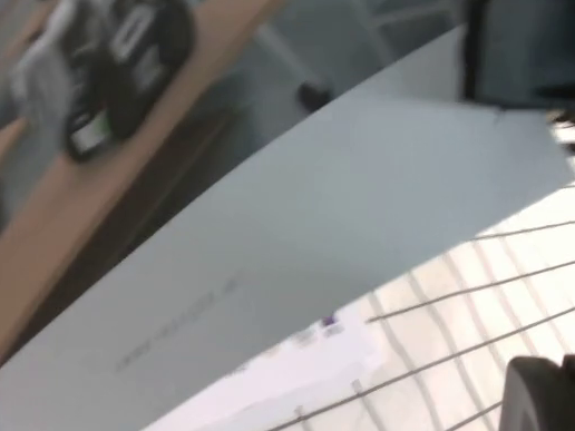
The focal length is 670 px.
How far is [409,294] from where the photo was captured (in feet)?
1.701

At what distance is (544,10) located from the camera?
0.165 meters

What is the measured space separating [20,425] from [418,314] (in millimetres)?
322

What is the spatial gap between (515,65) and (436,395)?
0.346 m

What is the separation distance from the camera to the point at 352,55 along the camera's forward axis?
7.77 inches

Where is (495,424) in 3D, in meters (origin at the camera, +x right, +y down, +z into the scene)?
(0.151, 0.153, 0.488)

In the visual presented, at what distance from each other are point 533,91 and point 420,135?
0.099 feet

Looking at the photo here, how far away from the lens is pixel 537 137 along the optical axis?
0.173 metres

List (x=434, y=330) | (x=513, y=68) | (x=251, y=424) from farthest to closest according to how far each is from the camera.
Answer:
(x=434, y=330) → (x=251, y=424) → (x=513, y=68)

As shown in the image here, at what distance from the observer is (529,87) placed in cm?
17.2

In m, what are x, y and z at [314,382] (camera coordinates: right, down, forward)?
(0.017, 0.102, 0.405)

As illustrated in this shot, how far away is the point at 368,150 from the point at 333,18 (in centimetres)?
4.2

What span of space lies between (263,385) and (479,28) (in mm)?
261

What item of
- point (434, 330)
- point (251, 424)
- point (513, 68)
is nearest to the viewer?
point (513, 68)

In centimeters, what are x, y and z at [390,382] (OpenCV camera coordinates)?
(6.9, 11.3, 45.1)

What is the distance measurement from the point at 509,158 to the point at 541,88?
0.75 inches

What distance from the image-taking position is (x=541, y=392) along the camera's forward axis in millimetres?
95

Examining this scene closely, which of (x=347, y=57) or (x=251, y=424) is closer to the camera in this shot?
(x=347, y=57)

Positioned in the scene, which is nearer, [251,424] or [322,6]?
[322,6]

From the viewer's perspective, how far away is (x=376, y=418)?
1.390 ft

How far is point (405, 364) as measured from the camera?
0.469m

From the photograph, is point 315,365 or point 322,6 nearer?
point 322,6

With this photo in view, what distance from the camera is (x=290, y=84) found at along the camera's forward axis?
0.211 meters
